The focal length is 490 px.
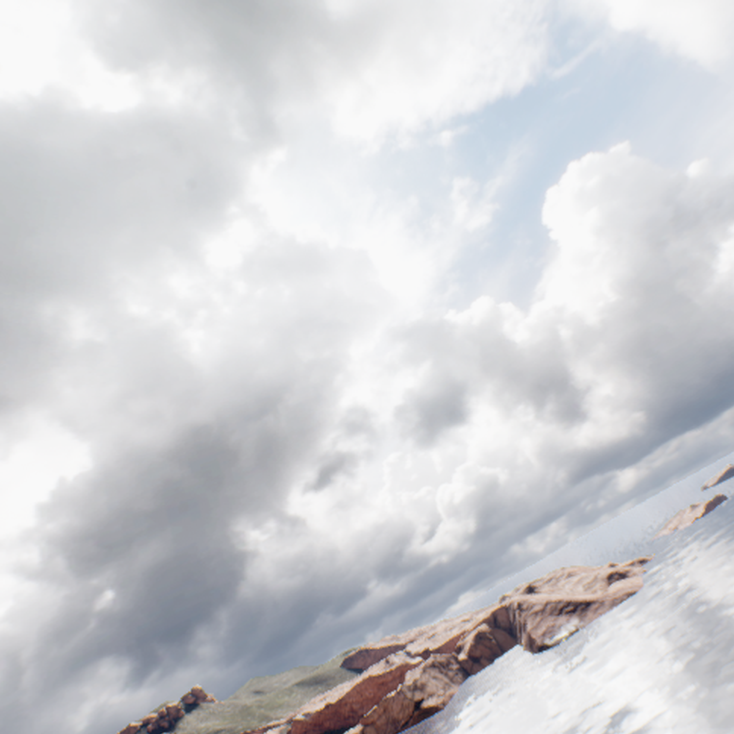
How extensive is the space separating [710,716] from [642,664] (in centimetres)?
2507

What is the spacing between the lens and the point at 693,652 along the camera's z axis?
217ft

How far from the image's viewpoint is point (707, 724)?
4863 centimetres

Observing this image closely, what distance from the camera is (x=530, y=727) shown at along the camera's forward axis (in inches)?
2938

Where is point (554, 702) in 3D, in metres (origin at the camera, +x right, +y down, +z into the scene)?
(28.93, 50.59, 78.50)

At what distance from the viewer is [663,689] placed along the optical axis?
61.2 meters

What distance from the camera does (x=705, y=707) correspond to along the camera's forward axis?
51625 mm

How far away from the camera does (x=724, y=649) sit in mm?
61808

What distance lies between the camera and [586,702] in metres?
71.1

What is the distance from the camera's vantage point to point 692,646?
6828 centimetres

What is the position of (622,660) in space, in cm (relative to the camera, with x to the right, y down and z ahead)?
(4001, 4482, 7904)

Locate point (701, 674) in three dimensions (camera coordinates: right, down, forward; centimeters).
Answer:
(3918, 3518, 5922)

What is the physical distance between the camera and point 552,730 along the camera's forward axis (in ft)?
226
